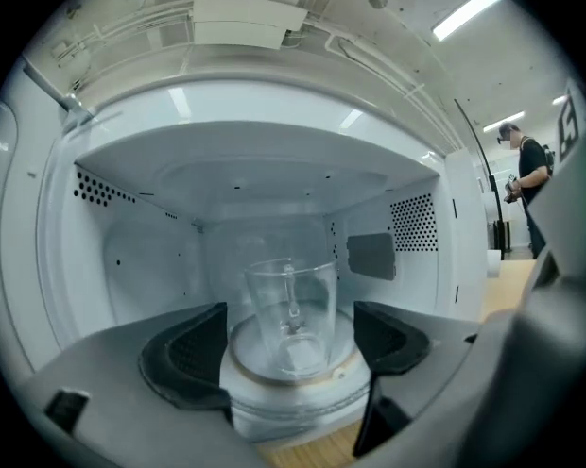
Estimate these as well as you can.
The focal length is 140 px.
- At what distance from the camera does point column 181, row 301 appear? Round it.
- 17 centimetres.
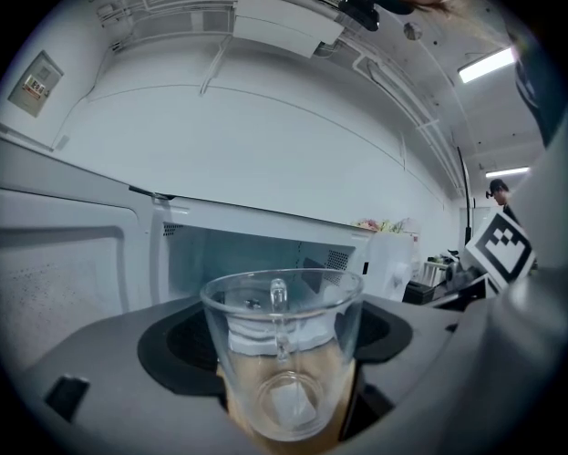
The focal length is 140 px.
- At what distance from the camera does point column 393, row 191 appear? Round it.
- 149 centimetres.
